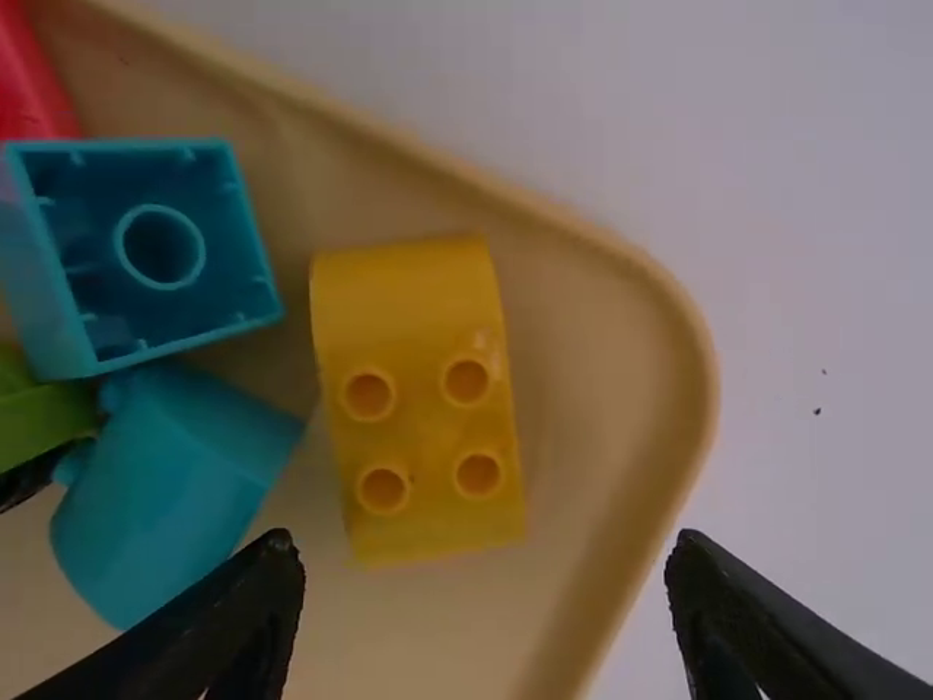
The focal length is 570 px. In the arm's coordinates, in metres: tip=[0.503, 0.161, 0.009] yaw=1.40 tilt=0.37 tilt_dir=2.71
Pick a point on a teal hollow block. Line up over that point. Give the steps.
Teal hollow block: at (162, 255)
Where the gripper would land: (478, 545)
Gap right in the image: about -0.052 m
Gap up in the image: about 0.051 m
Image right, in the arm's axes = (cos(yaw), sin(yaw)) = (cos(1.40), sin(1.40)) = (0.170, 0.985)
Image up, in the arm's axes = (-sin(yaw), cos(yaw)) = (-0.985, 0.170)
Move = gap right * image right + gap up * image up = -0.052 * (0.170, 0.985) + 0.051 * (-0.985, 0.170) = (-0.059, -0.043) m
Goal = tip + move = (0.503, 0.161) + (-0.059, -0.043) = (0.444, 0.118) m
Distance to move = sqrt((-0.059)^2 + (-0.043)^2) = 0.073 m
Lined up before moving (within 0.02 m)? 0.073 >= 0.02, so no
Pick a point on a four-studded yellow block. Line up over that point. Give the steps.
Four-studded yellow block: at (430, 410)
Where the gripper would land: (478, 545)
Gap right in the image: about -0.008 m
Gap up in the image: about 0.025 m
Image right, in the arm's axes = (cos(yaw), sin(yaw)) = (cos(1.40), sin(1.40)) = (0.170, 0.985)
Image up, in the arm's axes = (-sin(yaw), cos(yaw)) = (-0.985, 0.170)
Move = gap right * image right + gap up * image up = -0.008 * (0.170, 0.985) + 0.025 * (-0.985, 0.170) = (-0.026, -0.004) m
Goal = tip + move = (0.503, 0.161) + (-0.026, -0.004) = (0.477, 0.157) m
Distance to move = sqrt((-0.026)^2 + (-0.004)^2) = 0.026 m
Lined up before moving (within 0.02 m)? 0.026 >= 0.02, so no
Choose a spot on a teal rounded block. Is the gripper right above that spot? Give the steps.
Teal rounded block: at (177, 483)
Where the gripper would land: (478, 545)
Gap right in the image: about -0.048 m
Gap up in the image: about 0.015 m
Image right, in the arm's axes = (cos(yaw), sin(yaw)) = (cos(1.40), sin(1.40)) = (0.170, 0.985)
Image up, in the arm's axes = (-sin(yaw), cos(yaw)) = (-0.985, 0.170)
Move = gap right * image right + gap up * image up = -0.048 * (0.170, 0.985) + 0.015 * (-0.985, 0.170) = (-0.023, -0.045) m
Goal = tip + move = (0.503, 0.161) + (-0.023, -0.045) = (0.480, 0.116) m
Distance to move = sqrt((-0.023)^2 + (-0.045)^2) = 0.051 m
Lined up (within 0.02 m)? 0.051 >= 0.02, so no
